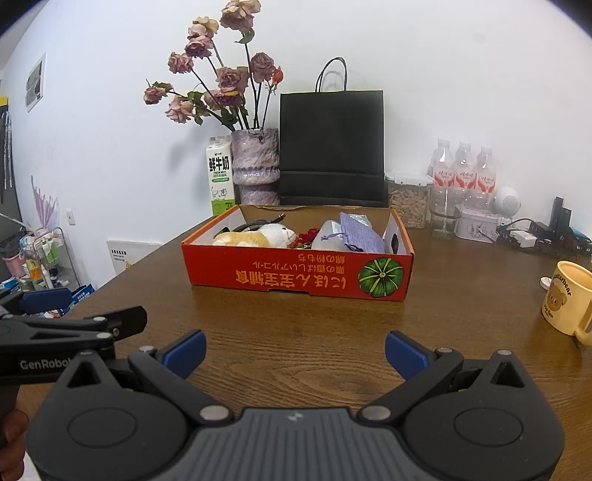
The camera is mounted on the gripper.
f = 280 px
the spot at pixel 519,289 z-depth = 0.359m
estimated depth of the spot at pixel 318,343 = 0.297m
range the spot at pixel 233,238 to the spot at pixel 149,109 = 0.796m
